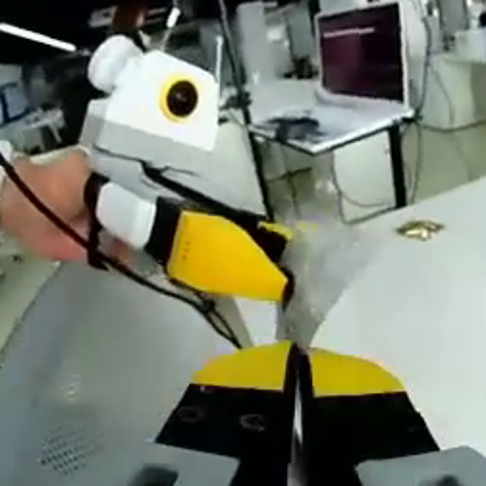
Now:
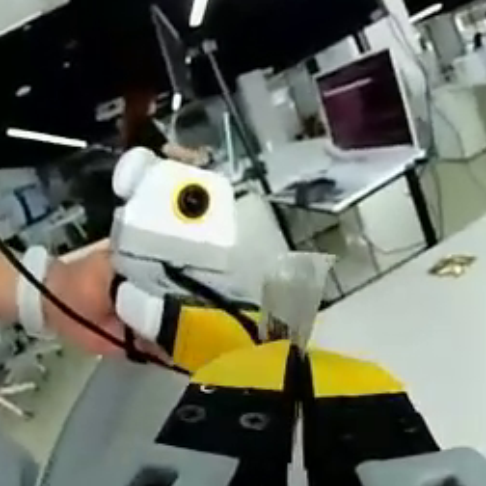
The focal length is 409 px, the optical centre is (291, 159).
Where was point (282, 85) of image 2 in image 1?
[280, 23]
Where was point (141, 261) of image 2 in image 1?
[119, 159]
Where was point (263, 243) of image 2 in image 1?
[234, 172]
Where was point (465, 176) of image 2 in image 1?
[446, 146]
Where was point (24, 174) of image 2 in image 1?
[8, 72]
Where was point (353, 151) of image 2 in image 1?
[342, 96]
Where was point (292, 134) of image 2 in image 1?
[281, 72]
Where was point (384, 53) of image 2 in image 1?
[393, 6]
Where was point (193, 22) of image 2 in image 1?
out of view
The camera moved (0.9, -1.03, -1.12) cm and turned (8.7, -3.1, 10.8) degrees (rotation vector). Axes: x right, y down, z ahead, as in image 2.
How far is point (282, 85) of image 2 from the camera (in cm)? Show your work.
Same point in image 1: (280, 23)
Lens distortion: too large to triangulate
Depth: about 566.8 cm
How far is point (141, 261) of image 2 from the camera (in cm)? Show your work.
Same point in image 1: (119, 159)
Lens distortion: too large to triangulate
Depth: about 21.8 cm
